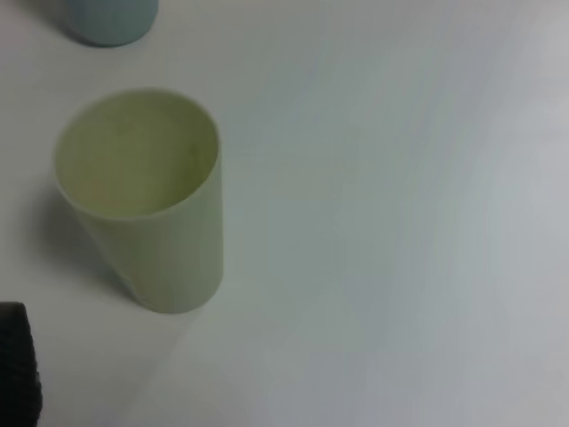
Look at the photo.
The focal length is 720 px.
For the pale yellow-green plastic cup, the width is 6.7 cm.
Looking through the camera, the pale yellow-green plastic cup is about 36.7 cm away.
